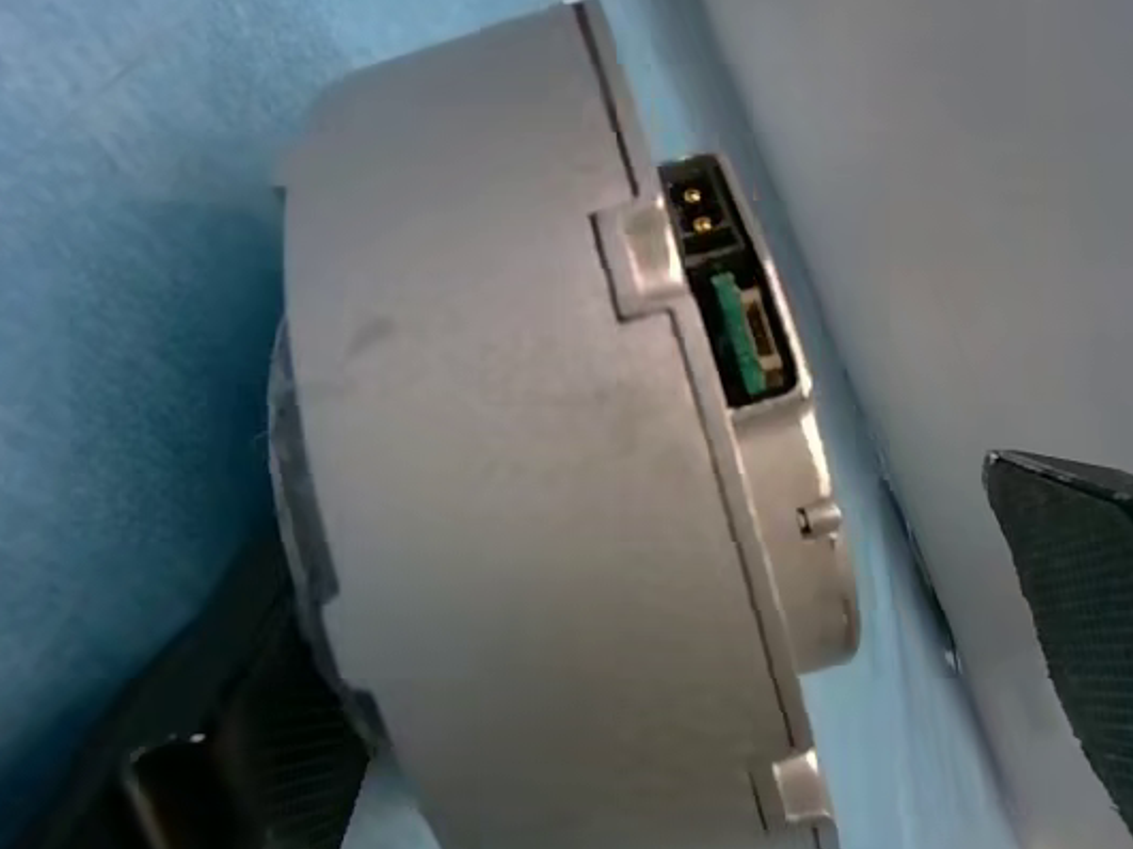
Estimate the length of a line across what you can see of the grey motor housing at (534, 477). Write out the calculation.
Real size ≈ 4.6 cm
Edges: (282, 534), (813, 416)
Size in the image = sqrt((813 - 282)^2 + (534 - 416)^2) = 544 px
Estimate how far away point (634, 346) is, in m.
0.06
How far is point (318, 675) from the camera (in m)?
0.07
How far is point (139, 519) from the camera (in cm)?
9.0
